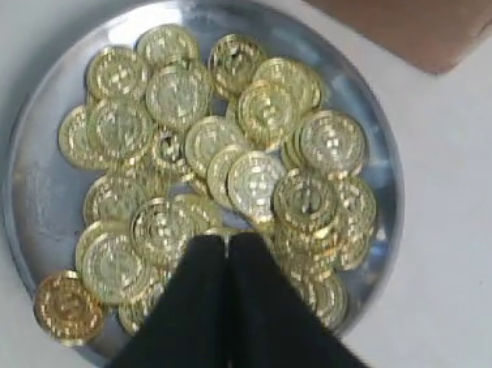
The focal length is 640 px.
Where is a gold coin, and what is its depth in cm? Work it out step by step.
Position in the image: (68, 311)
Edges: (44, 280), (89, 339)
Apparent size = sqrt((89 - 44)^2 + (339 - 280)^2) = 74 px
Physical size: about 3.5 cm
Depth = focal length * physical size / apparent size = 640 * 3.5 / 74 = 30.3 cm
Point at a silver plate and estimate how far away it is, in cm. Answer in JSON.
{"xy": [45, 192], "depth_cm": 32.9}
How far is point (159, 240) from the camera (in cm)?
32.1
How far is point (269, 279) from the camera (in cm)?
9.7
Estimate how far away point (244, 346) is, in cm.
8.8
